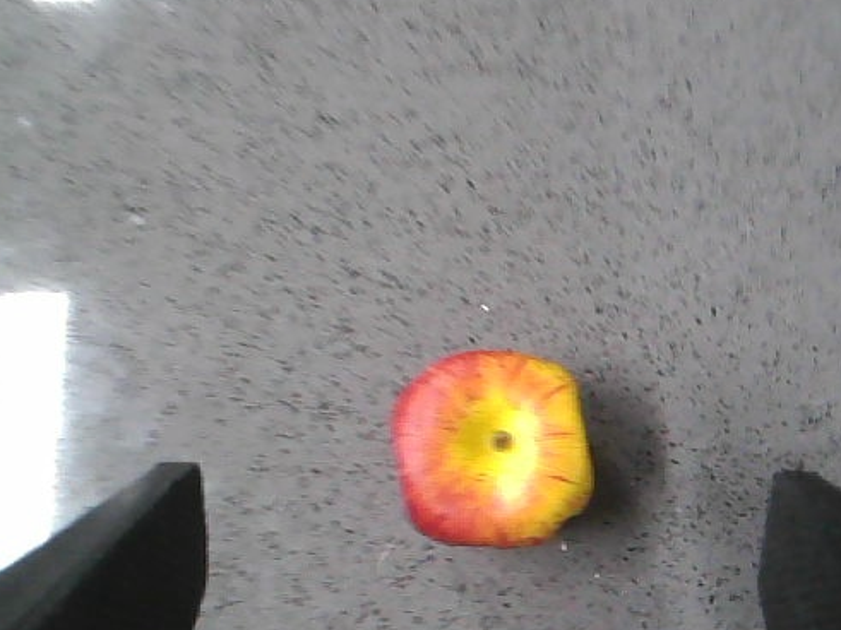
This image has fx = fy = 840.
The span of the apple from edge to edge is 5.6 centimeters.
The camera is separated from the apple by 25.2 centimeters.
